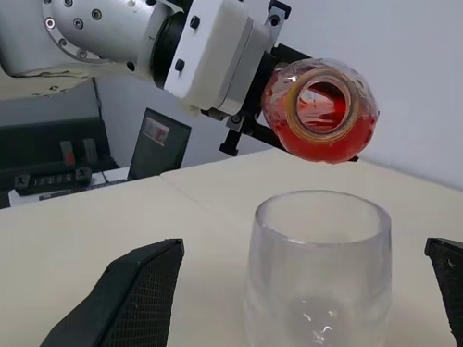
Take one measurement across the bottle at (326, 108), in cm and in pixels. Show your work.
Physical size ≈ 4.9 cm
Edges: (274, 131), (370, 89)
Apparent size = sqrt((370 - 274)^2 + (131 - 89)^2) = 105 px
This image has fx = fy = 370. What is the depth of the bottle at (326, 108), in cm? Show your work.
Distance from the camera = focal length * physical size / apparent size = 370 * 4.9 / 105 = 17.3 cm
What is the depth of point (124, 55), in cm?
20.6
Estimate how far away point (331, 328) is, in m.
0.149
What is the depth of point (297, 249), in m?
0.137
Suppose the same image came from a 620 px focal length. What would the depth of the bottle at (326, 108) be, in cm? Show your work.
Distance from the camera = focal length * physical size / apparent size = 620 * 4.9 / 105 = 28.9 cm
